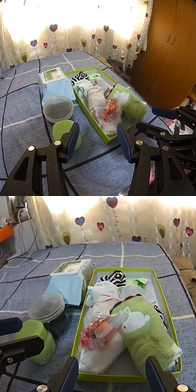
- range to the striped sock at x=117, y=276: 34.9 cm.
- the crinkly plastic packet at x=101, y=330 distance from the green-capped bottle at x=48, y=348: 9.9 cm.
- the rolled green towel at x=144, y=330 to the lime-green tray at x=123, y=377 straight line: 6.5 cm.
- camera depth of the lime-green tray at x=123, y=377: 15.9 cm.
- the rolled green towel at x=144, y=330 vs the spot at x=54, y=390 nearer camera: The spot at x=54, y=390.
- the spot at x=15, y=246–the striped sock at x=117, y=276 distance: 85.6 cm.
